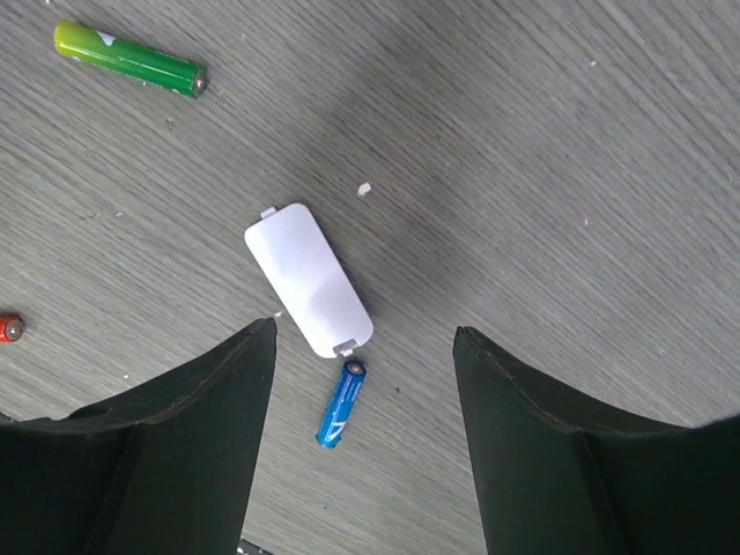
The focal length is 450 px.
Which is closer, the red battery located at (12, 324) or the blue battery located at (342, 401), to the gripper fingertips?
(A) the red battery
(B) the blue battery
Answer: (B)
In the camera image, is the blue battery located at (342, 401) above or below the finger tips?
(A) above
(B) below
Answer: (B)
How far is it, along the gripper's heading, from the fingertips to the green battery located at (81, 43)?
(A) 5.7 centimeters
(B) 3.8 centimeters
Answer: (A)
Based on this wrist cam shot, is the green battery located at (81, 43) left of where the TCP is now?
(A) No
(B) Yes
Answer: (B)
